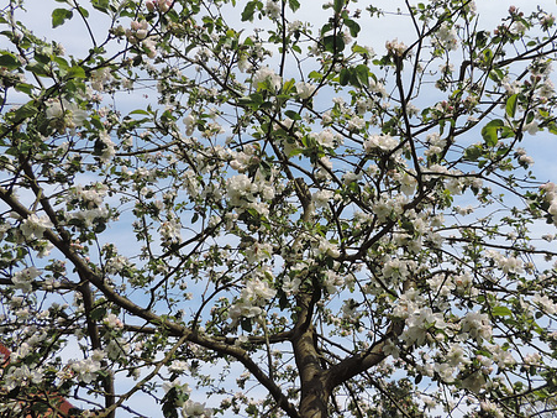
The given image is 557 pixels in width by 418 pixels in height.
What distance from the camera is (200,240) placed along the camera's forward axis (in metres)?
3.42

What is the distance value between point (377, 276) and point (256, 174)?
1.05 metres

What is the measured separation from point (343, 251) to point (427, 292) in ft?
2.21

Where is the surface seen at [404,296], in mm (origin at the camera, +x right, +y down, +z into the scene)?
(656, 452, 2384)

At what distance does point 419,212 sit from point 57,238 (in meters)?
2.44

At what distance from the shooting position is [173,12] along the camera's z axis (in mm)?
3166

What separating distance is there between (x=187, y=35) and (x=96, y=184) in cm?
116

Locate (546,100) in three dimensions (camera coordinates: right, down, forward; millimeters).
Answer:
(1489, -601, 2461)

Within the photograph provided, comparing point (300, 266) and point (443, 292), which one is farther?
point (443, 292)

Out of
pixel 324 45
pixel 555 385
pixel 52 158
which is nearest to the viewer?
pixel 324 45

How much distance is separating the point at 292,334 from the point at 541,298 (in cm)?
221

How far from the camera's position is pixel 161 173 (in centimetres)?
403

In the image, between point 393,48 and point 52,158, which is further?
point 52,158

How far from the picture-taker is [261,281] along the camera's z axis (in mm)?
2475

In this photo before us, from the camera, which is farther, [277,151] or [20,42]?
[277,151]

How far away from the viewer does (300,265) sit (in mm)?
2578

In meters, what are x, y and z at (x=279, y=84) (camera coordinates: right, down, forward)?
(0.01, -0.58, 2.18)

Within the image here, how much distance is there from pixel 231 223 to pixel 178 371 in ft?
2.99

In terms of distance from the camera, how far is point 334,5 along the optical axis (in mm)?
2001

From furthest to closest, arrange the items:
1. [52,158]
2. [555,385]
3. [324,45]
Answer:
[52,158] → [555,385] → [324,45]

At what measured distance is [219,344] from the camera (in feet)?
10.7

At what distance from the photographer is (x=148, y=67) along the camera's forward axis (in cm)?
381

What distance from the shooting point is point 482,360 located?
2263 millimetres
